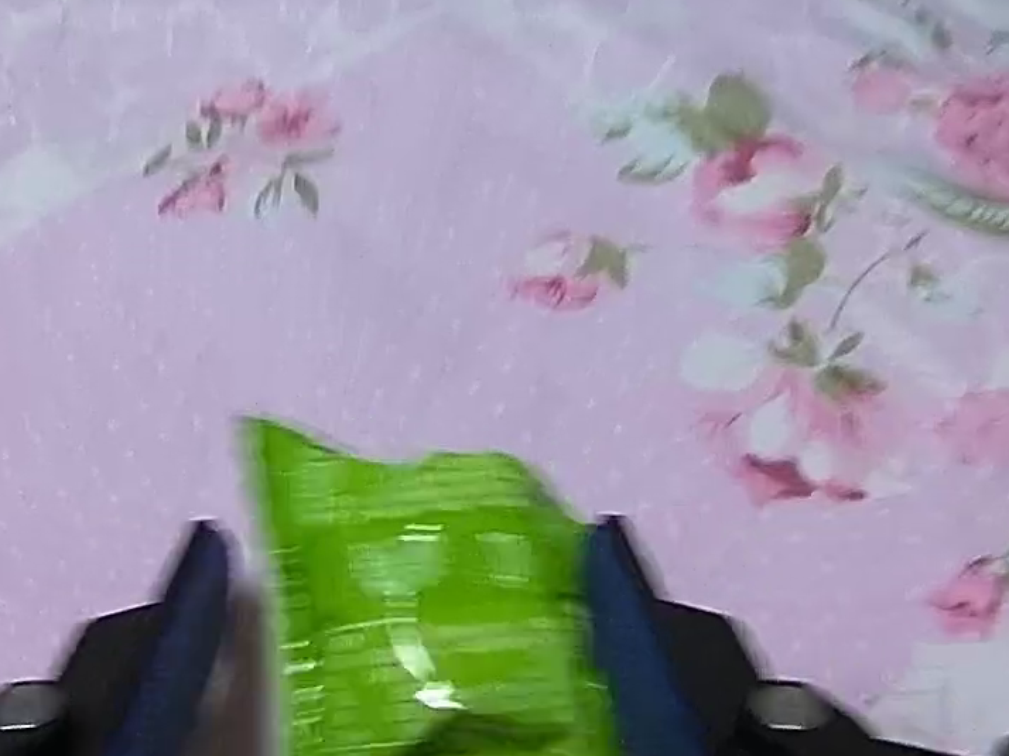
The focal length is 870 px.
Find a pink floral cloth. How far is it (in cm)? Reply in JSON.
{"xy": [679, 144], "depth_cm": 18.1}
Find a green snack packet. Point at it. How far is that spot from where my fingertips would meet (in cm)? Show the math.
Where the fingertips would meet: pixel (415, 570), depth ≈ 12.9 cm
Green snack packet: pixel (427, 585), depth ≈ 11.0 cm
Ahead = object depth - fingertip depth = 11.0 - 12.9 = -1.9 cm
Right of the fingertips ≈ 0.1 cm
Down from the fingertips ≈ -0.3 cm
Distance = sqrt(ahead^2 + right^2 + down^2) = sqrt((-1.9)^2 + 0.1^2 + (-0.3)^2) = 1.9 cm
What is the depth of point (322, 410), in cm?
15.1
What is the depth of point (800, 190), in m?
0.168
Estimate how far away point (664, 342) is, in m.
0.152
